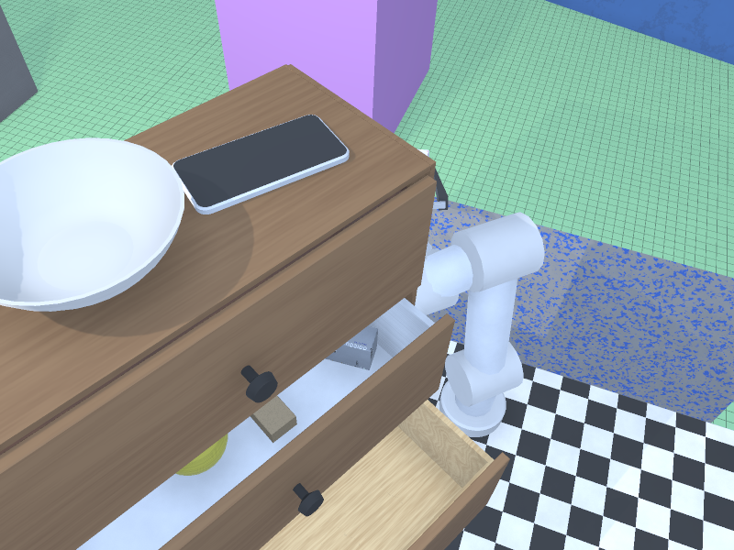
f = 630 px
Along the camera's viewing axis, the phone near x=259, y=163 is 0.552 metres out.
Of the bowl near x=83, y=221 and the spot at x=51, y=346, the one farther from the camera is the bowl near x=83, y=221.
The estimated depth of the spot at x=361, y=67 from the camera is 2.077 metres.
Relative to the camera, the spot at x=461, y=401 sits at a depth of 1.045 metres.
In camera coordinates, the spot at x=283, y=101 has a depth of 0.624 metres.
Weighing the spot at x=405, y=535 against the spot at x=677, y=207 for camera distance, the nearer is the spot at x=405, y=535.
